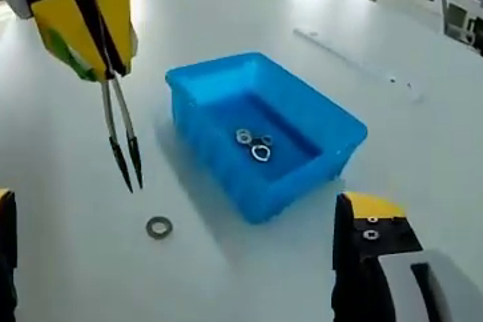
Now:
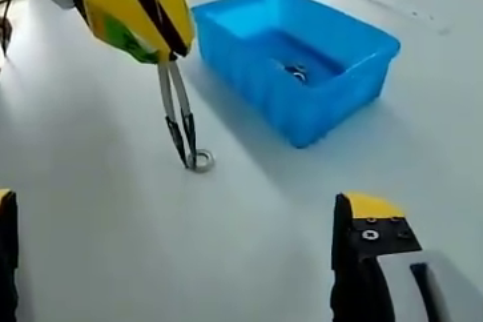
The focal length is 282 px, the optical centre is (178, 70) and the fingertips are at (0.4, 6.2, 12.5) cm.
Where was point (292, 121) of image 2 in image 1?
[249, 200]
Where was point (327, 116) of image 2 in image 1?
[284, 200]
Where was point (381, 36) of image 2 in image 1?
[350, 121]
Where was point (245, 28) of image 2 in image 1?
[219, 93]
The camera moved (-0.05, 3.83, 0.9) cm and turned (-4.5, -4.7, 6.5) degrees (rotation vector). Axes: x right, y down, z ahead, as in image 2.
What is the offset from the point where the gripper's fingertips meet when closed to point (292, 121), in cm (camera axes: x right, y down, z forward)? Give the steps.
Match in image 1: (249, 200)
Lens distortion: too large to triangulate
Estimated depth ≈ 17.3 cm
Right of the camera ≈ 7.5 cm
Down from the camera ≈ 3.4 cm
Offset = (right, down, depth) - fingertips = (7.5, 3.4, 17.3) - (0.4, 6.2, 12.5) = (7.1, -2.8, 4.8) cm
Would closing now pinch that exact spot? no
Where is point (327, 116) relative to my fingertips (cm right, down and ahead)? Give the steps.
Match in image 1: (284, 200)
Lens distortion: too large to triangulate
Estimated depth ≈ 16.6 cm
Right of the camera ≈ 9.9 cm
Down from the camera ≈ 3.0 cm
Offset = (right, down, depth) - fingertips = (9.9, 3.0, 16.6) - (0.4, 6.2, 12.5) = (9.5, -3.2, 4.1) cm
Would closing now pinch that exact spot? no
